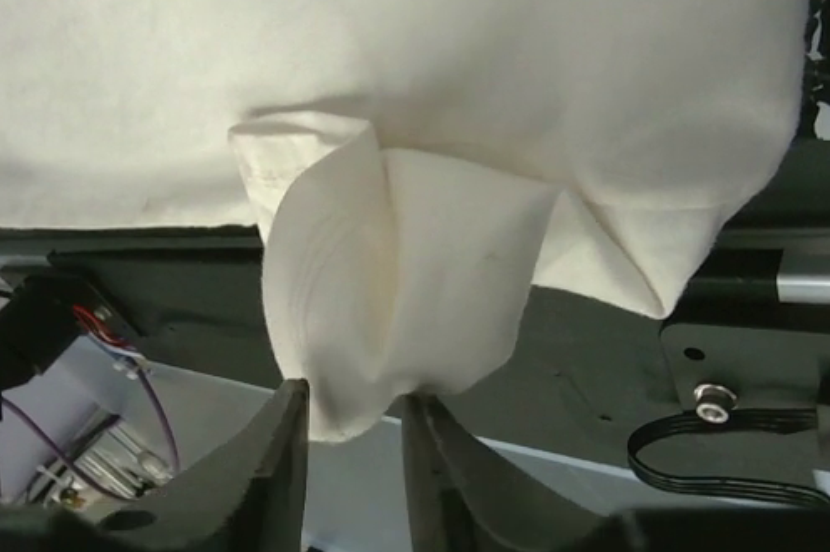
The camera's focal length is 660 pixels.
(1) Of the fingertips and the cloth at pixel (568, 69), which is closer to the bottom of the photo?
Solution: the fingertips
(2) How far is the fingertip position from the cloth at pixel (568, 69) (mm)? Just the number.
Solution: 100
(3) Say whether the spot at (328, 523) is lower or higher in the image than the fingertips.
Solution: lower
